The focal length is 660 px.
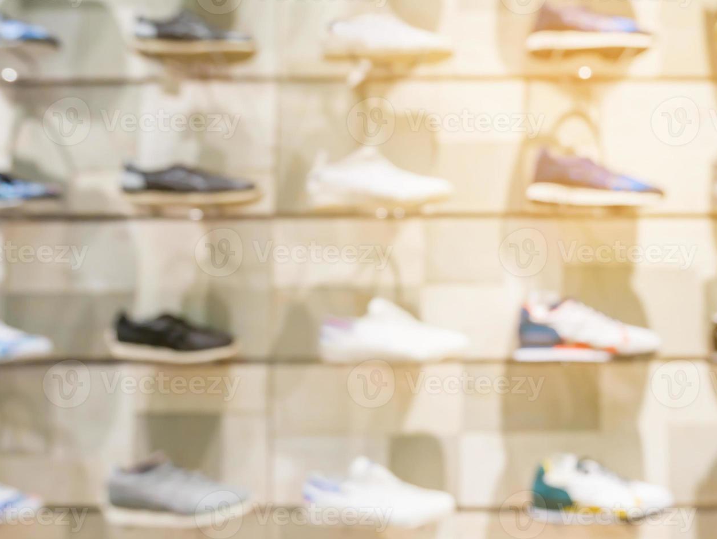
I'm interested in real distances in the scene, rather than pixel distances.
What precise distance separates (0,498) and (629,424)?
2362 mm

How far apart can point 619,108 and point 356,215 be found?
3.70ft

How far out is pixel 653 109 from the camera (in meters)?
2.58

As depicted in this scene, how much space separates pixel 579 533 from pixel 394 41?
1.98 m

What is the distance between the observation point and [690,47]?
8.51 ft

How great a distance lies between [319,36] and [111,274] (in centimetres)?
126

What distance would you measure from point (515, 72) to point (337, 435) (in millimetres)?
1588

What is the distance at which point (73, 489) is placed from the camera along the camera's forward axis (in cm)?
257

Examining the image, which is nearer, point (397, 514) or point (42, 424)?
point (397, 514)

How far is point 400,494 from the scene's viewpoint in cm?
227

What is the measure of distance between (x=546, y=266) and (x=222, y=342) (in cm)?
128

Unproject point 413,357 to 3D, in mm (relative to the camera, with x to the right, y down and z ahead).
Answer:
(191, 303, 2256)

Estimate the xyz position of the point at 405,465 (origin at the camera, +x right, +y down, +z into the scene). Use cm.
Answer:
(18, 76, 253)

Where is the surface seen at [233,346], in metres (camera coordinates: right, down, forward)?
(-0.46, 0.28, 2.43)

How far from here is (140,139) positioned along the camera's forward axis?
103 inches

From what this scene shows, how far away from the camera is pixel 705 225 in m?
2.57

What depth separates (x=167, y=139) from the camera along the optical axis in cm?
263

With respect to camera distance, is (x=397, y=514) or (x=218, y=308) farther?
(x=218, y=308)

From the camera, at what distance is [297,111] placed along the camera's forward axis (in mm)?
2608

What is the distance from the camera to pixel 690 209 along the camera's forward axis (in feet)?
8.44
